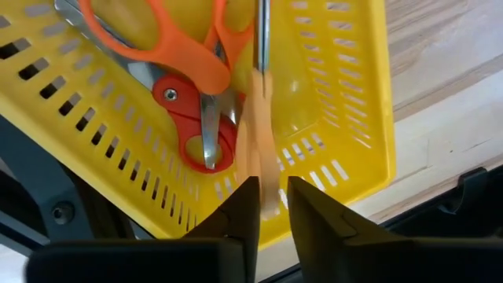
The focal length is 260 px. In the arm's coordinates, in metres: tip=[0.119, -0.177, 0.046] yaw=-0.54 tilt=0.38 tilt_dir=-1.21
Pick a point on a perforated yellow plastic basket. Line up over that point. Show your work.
Perforated yellow plastic basket: at (74, 101)
Spot straight below the gripper: (244, 130)
Offset right in the picture ≈ -0.074 m
Offset up in the picture ≈ 0.036 m
Picture right, in the arm's axes = (cos(yaw), sin(yaw)) = (cos(-0.54), sin(-0.54)) = (0.858, -0.514)
Picture up, in the arm's axes = (-sin(yaw), cos(yaw)) = (0.514, 0.858)
Move = offset right × picture right + offset up × picture up = -0.074 × (0.858, -0.514) + 0.036 × (0.514, 0.858) = (-0.045, 0.069) m
Target = tip + move = (0.119, -0.177) + (-0.045, 0.069) = (0.074, -0.108) m
Distance to move = √((-0.045)² + 0.069²) = 0.082 m
Already lined up (within 0.02 m)? 0.082 ≥ 0.02, so no
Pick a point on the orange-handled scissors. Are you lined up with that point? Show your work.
Orange-handled scissors: at (178, 52)
Spot straight below the gripper: (244, 130)
Offset right in the picture ≈ -0.031 m
Offset up in the picture ≈ 0.048 m
Picture right, in the arm's axes = (cos(yaw), sin(yaw)) = (cos(-0.54), sin(-0.54)) = (0.858, -0.514)
Picture up, in the arm's axes = (-sin(yaw), cos(yaw)) = (0.514, 0.858)
Move = offset right × picture right + offset up × picture up = -0.031 × (0.858, -0.514) + 0.048 × (0.514, 0.858) = (-0.002, 0.057) m
Target = tip + move = (0.119, -0.177) + (-0.002, 0.057) = (0.117, -0.120) m
Distance to move = √((-0.002)² + 0.057²) = 0.057 m
Lined up (within 0.02 m)? 0.057 ≥ 0.02, so no
